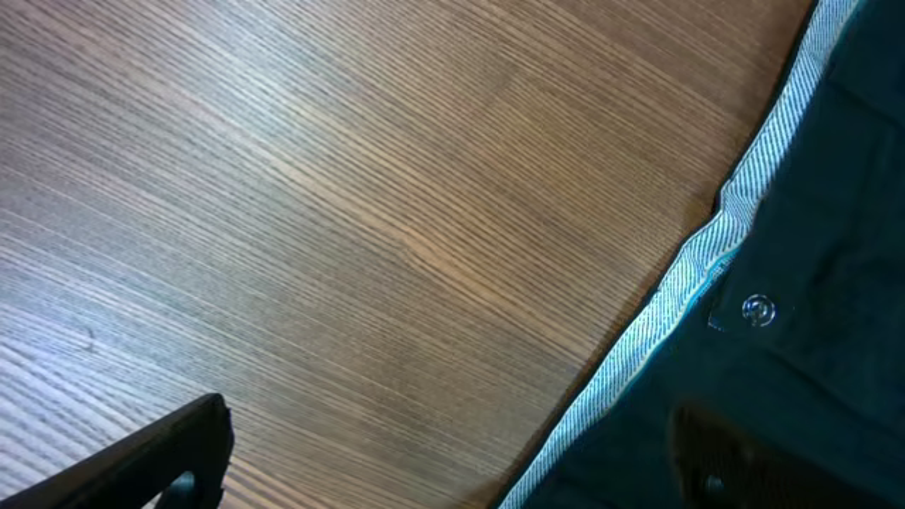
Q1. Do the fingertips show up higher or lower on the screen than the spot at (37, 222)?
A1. lower

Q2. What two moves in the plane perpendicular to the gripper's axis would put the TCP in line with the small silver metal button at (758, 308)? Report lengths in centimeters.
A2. right by 15.3, down by 5.2

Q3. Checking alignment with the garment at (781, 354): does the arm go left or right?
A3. right

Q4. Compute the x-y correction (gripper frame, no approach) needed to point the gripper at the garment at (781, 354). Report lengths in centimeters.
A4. right by 16.8, down by 7.5

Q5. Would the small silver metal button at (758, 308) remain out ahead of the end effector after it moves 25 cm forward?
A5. no

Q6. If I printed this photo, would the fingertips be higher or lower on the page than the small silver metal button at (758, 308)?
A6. lower

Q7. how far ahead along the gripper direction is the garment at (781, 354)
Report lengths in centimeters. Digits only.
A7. 11.6

